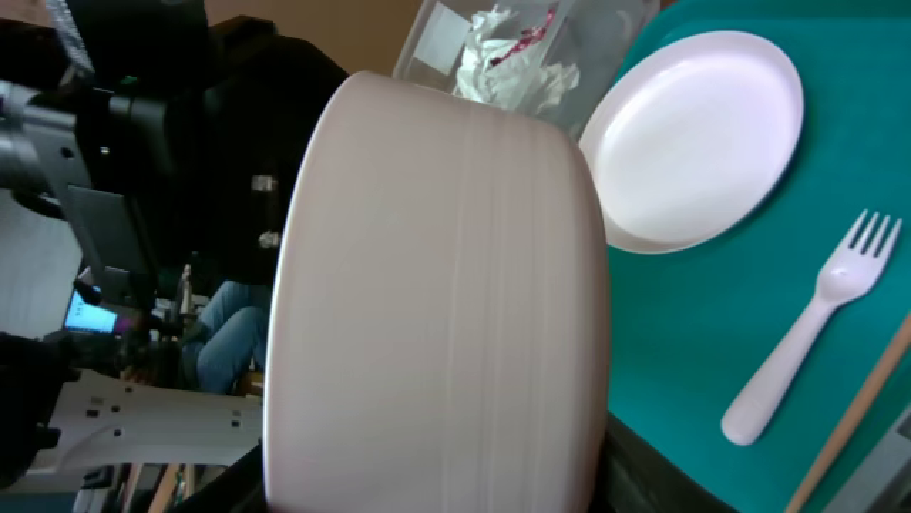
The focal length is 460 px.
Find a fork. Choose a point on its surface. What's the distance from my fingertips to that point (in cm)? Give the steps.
Where the fingertips would meet: pixel (451, 424), depth ≈ 9.5 cm
Fork: pixel (851, 270), depth ≈ 26.6 cm
Forward = object depth - fingertip depth = 26.6 - 9.5 = 17.1 cm
Right of the fingertips ≈ 23.3 cm
Down from the fingertips ≈ -2.6 cm
Distance = sqrt(forward^2 + right^2 + down^2) = sqrt(17.1^2 + 23.3^2 + (-2.6)^2) = 29.0 cm
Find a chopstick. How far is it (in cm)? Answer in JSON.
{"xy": [802, 492], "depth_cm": 26.1}
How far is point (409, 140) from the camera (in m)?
0.078
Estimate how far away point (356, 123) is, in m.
0.078
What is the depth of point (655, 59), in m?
0.401
